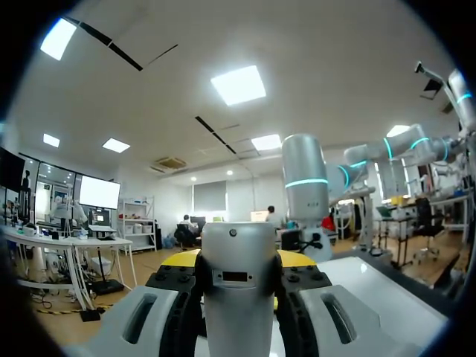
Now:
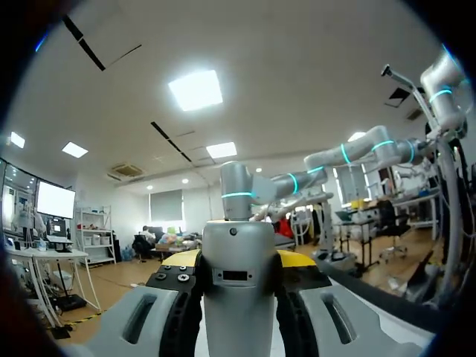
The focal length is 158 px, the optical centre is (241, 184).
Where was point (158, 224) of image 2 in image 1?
[201, 214]
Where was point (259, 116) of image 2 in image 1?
[302, 108]
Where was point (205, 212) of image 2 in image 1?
[249, 203]
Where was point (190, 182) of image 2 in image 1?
[234, 174]
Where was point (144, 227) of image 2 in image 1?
[185, 217]
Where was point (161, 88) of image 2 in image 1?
[202, 85]
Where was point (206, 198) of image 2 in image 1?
[250, 189]
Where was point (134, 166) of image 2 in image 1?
[178, 158]
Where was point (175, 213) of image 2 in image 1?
[218, 203]
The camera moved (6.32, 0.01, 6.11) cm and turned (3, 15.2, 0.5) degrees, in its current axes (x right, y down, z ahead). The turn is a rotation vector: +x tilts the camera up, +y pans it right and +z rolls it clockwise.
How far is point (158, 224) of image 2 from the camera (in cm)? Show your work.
In image 1: (201, 214)
Lens distortion: too large to triangulate
Depth by eye ≈ 467.5 cm
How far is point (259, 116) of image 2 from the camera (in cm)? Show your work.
In image 1: (302, 108)
Lens distortion: too large to triangulate
Depth by eye ≈ 250.3 cm
